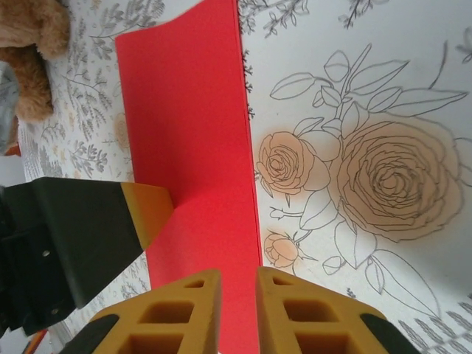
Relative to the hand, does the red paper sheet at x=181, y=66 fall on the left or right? The red paper sheet at x=181, y=66 is positioned to the gripper's left.
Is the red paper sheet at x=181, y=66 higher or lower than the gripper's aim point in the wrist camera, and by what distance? To bring the jaws onto the red paper sheet at x=181, y=66 vertically in the wrist view, the gripper should travel 0.056 m up.
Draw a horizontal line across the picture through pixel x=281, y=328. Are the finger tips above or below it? In the picture, the finger tips are above pixel x=281, y=328.
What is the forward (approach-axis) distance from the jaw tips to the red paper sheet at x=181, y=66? Along the gripper's pointing direction, the red paper sheet at x=181, y=66 lies ahead of the fingertips by 0.096 m.
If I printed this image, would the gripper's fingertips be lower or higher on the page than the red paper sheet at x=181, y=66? The gripper's fingertips are lower in the image.
